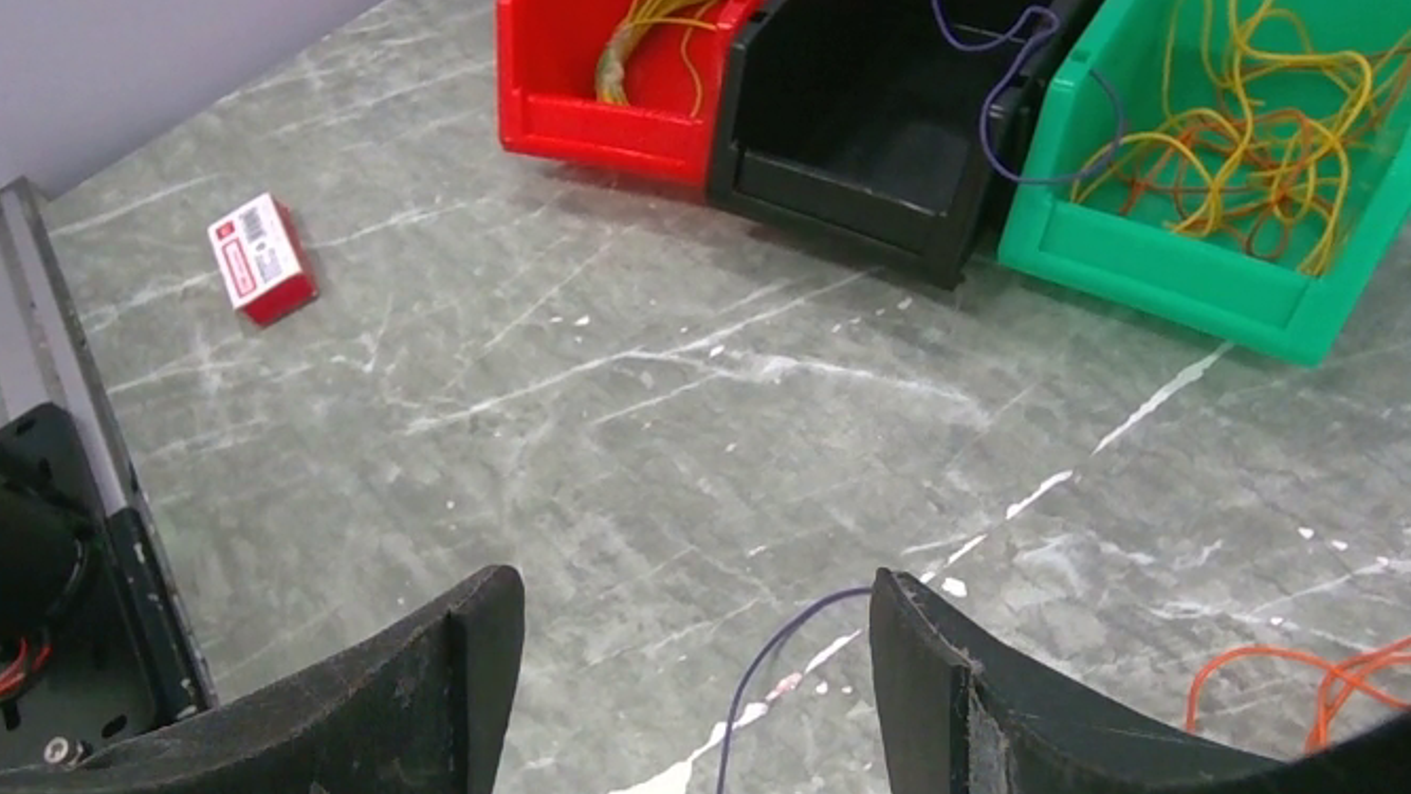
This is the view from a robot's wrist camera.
- Mirror this picture across its vertical midline: is the small red box at (261, 257) now right or left of centre?
= right
- Suppose the image is cut in two down the middle and only the right piece is saved. Is the small red box at (261, 257) in the saved piece?
= no
